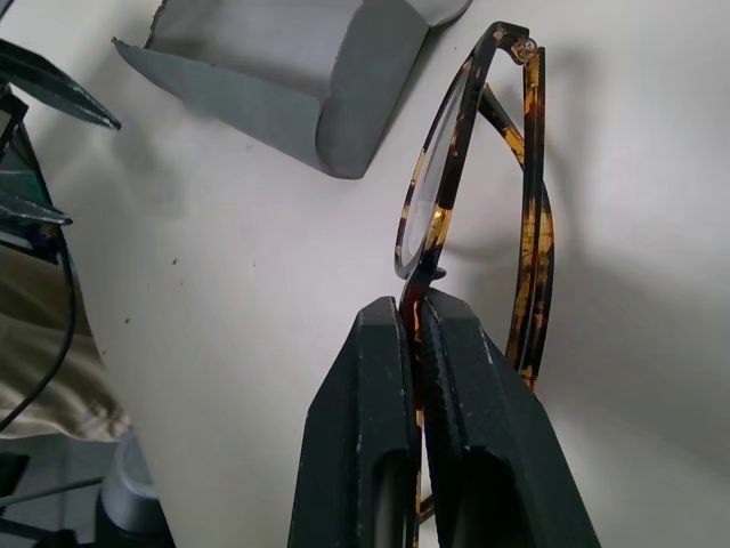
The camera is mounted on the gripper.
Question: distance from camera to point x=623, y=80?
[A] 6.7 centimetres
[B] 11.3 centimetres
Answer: B

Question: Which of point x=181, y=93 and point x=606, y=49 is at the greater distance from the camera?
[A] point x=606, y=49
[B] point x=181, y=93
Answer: B

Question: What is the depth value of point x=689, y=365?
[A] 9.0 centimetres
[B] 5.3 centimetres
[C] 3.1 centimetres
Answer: A

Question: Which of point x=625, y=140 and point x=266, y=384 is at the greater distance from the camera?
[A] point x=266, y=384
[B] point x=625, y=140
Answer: A

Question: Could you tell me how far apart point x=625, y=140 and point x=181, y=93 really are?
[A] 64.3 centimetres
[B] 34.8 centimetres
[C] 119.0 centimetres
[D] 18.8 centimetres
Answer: D

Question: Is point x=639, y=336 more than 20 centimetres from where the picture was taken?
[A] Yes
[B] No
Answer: B

